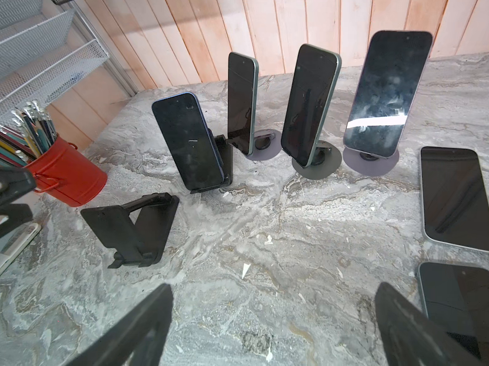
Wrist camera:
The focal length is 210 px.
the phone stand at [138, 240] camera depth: 301 mm.
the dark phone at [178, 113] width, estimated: 74 mm.
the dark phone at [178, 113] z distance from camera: 317 mm.
